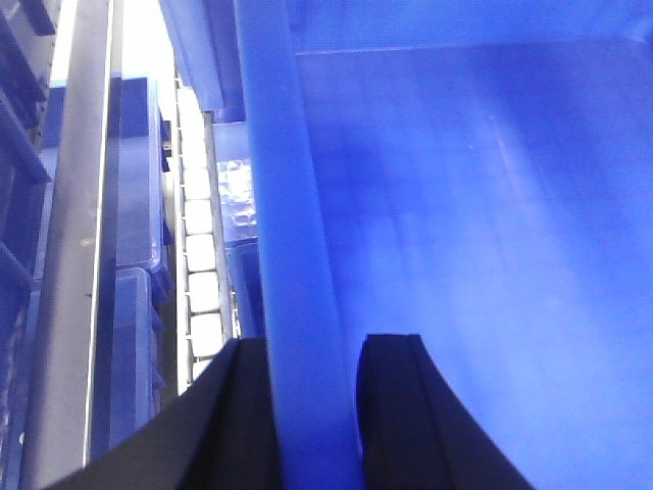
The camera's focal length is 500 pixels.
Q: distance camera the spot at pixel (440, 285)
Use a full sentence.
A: The scene depth at the spot at pixel (440, 285) is 27.3cm.
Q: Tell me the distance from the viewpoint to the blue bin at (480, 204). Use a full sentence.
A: The camera's distance to the blue bin at (480, 204) comes out to 30.3cm.
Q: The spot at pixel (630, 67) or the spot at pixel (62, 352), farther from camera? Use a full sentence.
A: Between the spot at pixel (630, 67) and the spot at pixel (62, 352), the object deeper in the scene is the spot at pixel (630, 67).
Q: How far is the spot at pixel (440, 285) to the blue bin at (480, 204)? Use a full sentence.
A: In the real scene, the spot at pixel (440, 285) and the blue bin at (480, 204) are separated by 6.2cm, point to point.
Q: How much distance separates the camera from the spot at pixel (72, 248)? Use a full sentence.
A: From the viewpoint of this photo, the spot at pixel (72, 248) is 34.9cm away.
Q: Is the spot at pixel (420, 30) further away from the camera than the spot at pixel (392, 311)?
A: Yes.
